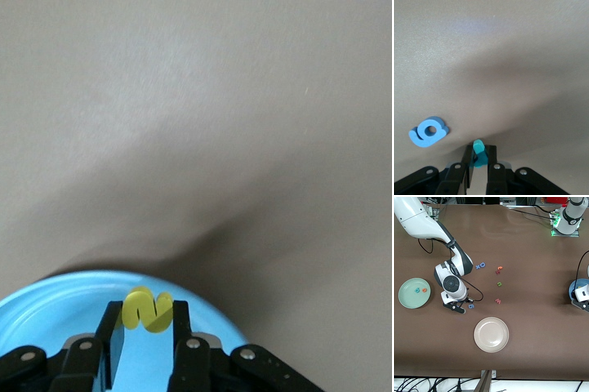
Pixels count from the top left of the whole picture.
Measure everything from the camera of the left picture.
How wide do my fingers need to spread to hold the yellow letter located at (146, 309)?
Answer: Around 0.024 m
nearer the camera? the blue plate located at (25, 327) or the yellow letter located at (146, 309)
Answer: The yellow letter
